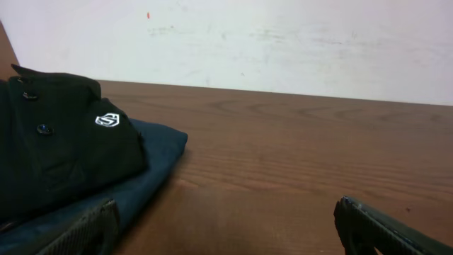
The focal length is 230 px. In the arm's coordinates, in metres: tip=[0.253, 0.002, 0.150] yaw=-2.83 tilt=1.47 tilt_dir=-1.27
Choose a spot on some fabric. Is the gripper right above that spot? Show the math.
Fabric: pixel (164, 140)
Going straight down, the gripper lands: below the picture
Gap right in the picture ≈ -0.073 m
Gap up in the picture ≈ 0.182 m
Picture right, in the arm's axes = (cos(yaw), sin(yaw)) = (cos(-2.83), sin(-2.83)) = (-0.952, -0.307)
Picture up, in the arm's axes = (-sin(yaw), cos(yaw)) = (0.307, -0.952)
Move = gap right × picture right + gap up × picture up = -0.073 × (-0.952, -0.307) + 0.182 × (0.307, -0.952) = (0.125, -0.151) m
Target = tip + move = (0.253, 0.002) + (0.125, -0.151) = (0.378, -0.149) m
Length of the move = √(0.125² + (-0.151)²) = 0.196 m
Lined up (within 0.02 m)? 0.196 ≥ 0.02, so no
